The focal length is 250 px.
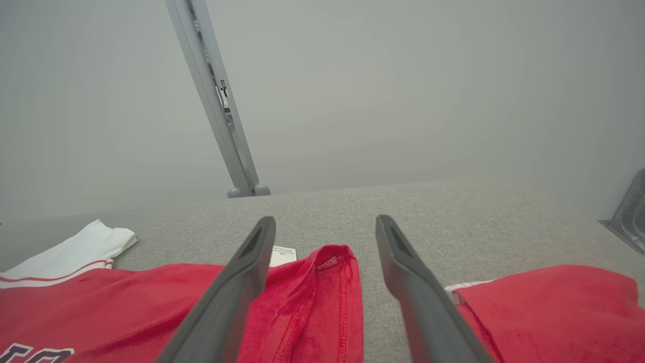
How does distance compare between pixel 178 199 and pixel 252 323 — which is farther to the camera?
pixel 178 199

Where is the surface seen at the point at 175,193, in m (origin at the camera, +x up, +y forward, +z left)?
(0.022, 0.717, 0.422)

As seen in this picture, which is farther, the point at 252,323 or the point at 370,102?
the point at 370,102

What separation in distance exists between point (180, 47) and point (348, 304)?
0.605 m

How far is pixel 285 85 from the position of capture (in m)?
0.545

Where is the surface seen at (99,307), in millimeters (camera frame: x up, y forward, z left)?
(-92, 210, 194)

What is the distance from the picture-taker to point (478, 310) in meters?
0.135

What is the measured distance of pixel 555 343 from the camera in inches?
4.35

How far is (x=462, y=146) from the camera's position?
22.58 inches

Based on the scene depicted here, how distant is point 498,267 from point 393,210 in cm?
12.0

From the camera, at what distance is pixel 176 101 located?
1.883 ft

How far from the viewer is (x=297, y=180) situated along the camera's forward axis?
674mm

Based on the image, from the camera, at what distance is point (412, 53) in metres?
0.486

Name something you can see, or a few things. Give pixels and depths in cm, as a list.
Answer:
- cloth (313, 302): 19.4 cm

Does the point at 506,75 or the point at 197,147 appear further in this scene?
the point at 197,147

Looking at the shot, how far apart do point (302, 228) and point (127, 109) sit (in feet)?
1.963

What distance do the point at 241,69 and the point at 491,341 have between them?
0.604 metres

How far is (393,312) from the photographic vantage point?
18.5cm
